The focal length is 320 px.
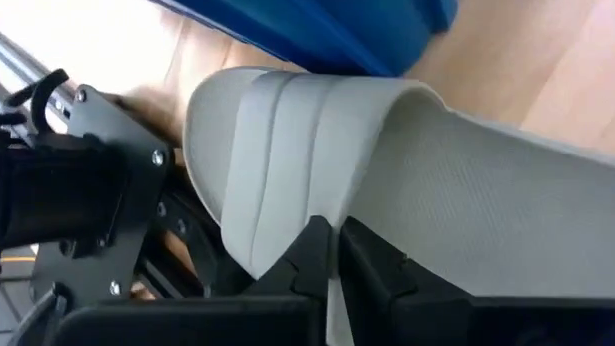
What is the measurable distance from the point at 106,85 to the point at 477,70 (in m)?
0.271

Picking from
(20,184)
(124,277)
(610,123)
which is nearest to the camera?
(610,123)

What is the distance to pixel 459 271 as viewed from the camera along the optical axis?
0.458ft

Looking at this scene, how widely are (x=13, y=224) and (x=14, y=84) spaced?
25.6cm

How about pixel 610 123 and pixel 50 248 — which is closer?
pixel 610 123

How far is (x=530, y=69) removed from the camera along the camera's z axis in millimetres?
128

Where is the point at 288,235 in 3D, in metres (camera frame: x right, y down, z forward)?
(-0.007, 0.024, 0.125)

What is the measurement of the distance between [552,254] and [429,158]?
0.195 ft

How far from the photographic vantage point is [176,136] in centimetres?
22.6

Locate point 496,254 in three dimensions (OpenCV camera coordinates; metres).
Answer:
(0.079, 0.034, 0.133)

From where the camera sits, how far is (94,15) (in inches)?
10.68

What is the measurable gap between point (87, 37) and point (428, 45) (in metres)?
0.282

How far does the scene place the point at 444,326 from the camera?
4.0 centimetres

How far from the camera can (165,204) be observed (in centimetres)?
20.4

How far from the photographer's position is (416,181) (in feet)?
0.470

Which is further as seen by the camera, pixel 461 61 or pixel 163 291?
pixel 163 291

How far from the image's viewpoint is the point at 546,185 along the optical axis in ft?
0.406
